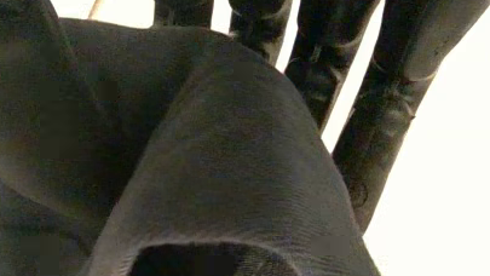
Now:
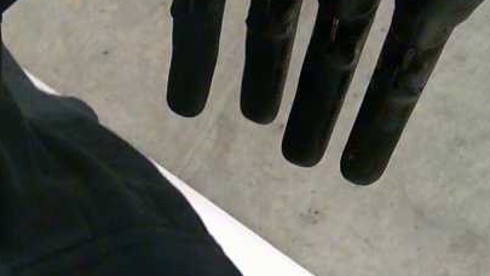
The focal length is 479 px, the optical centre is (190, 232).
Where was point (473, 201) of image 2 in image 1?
out of view
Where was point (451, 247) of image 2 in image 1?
out of view
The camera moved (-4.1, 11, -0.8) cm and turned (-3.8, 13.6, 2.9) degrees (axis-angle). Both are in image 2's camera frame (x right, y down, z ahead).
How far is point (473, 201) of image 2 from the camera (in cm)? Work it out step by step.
Same point in image 1: out of view, so can't triangulate
Estimated depth ≈ 62.5 cm
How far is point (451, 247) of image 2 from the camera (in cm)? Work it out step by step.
Same point in image 1: out of view, so can't triangulate
Estimated depth ≈ 64.0 cm
